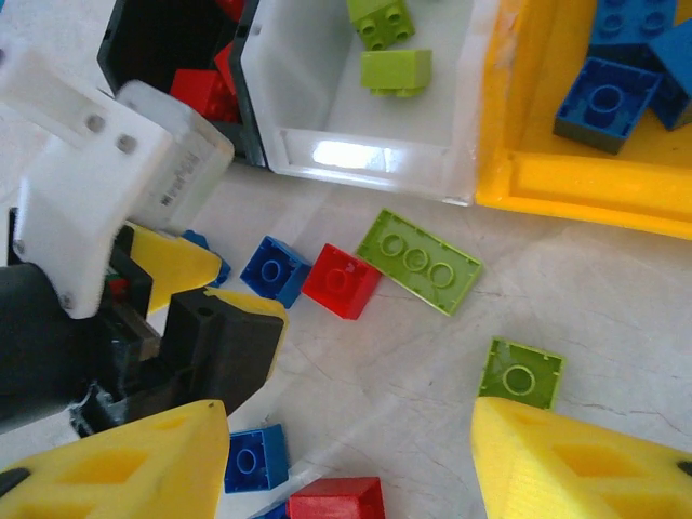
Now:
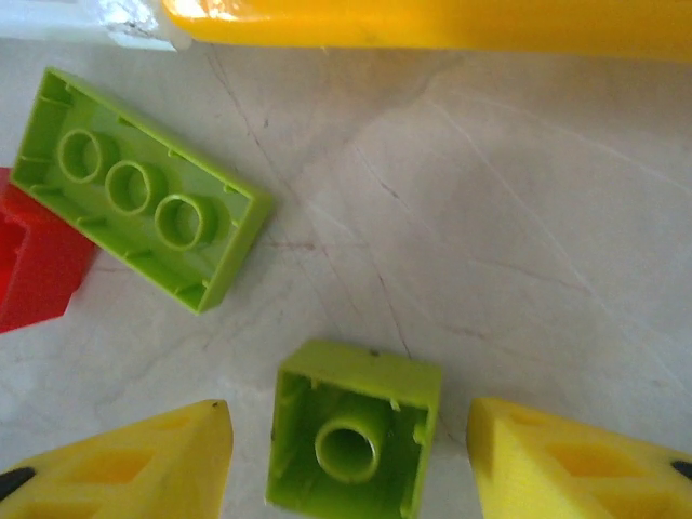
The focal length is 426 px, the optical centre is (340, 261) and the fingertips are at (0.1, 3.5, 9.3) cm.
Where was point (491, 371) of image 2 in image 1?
[589, 364]
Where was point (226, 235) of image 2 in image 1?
[460, 283]
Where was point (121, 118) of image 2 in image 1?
[418, 229]
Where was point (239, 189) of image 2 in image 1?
[475, 262]
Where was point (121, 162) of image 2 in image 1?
[415, 248]
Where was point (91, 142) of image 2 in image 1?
[399, 239]
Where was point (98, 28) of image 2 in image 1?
[442, 196]
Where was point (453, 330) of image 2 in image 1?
[569, 341]
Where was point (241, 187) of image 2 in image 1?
[476, 262]
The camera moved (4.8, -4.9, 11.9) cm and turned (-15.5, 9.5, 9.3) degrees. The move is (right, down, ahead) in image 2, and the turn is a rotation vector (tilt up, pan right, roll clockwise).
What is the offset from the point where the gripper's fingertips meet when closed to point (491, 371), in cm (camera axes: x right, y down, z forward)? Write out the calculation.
Match in image 1: (589, 364)
Lens distortion: small
With the camera's turn undone = (589, 364) rotated by (15.5, -9.5, -9.3) degrees = (502, 212)
Disparity in y = 212 - 371 = -159 px
Pixels from centre = 212 - 261 = -49 px
Depth = (focal length * move down - pixels from centre * move ahead) / disparity = (426 * (-4.9) - (-49) * 11.9) / (-159) = (-2087.4 - (-583.1)) / (-159) = -1504.3 / (-159) = 9.5 cm
Right of the camera = (x - centre x) * depth / focal length = (491 - 340) * 9.5 / 426 = 3.4 cm
Down from the camera = (y - centre y) * depth / focal length = (371 - 261) * 9.5 / 426 = 2.5 cm
Offset = (right, down, depth) - fingertips = (3.4, 2.5, 9.5) - (0.1, 3.5, 9.3) = (3.3, -1.0, 0.2) cm
Between the fingers? maybe
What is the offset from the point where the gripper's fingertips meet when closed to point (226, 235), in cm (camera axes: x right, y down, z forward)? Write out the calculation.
Match in image 1: (460, 283)
Lens distortion: small
With the camera's turn undone = (460, 283) rotated by (15.5, -9.5, -9.3) degrees = (381, 153)
Disparity in x = 381 - 226 = 155 px
Pixels from centre = 381 - 340 = 41 px
Depth = (focal length * move right - pixels from centre * move ahead) / disparity = (426 * 4.8 - 41 * 11.9) / 155 = (2044.8 - 487.9) / 155 = 1556.9 / 155 = 10.0 cm
Right of the camera = (x - centre x) * depth / focal length = (226 - 340) * 10.0 / 426 = -2.7 cm
Down from the camera = (y - centre y) * depth / focal length = (235 - 261) * 10.0 / 426 = -0.6 cm
Offset = (right, down, depth) - fingertips = (-2.7, -0.6, 10.0) - (0.1, 3.5, 9.3) = (-2.8, -4.1, 0.7) cm
Between the fingers? no
